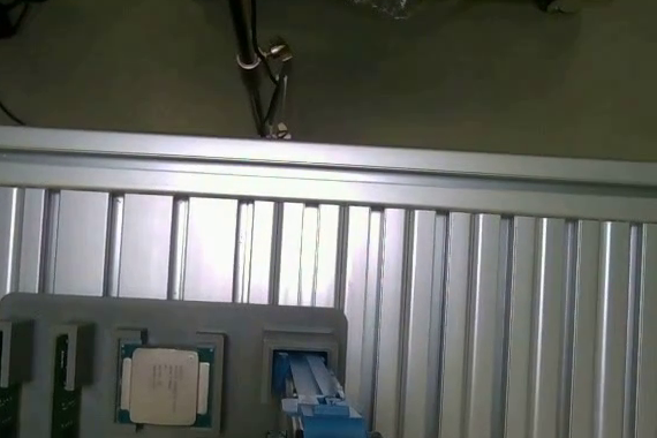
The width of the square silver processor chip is 0.037 m.
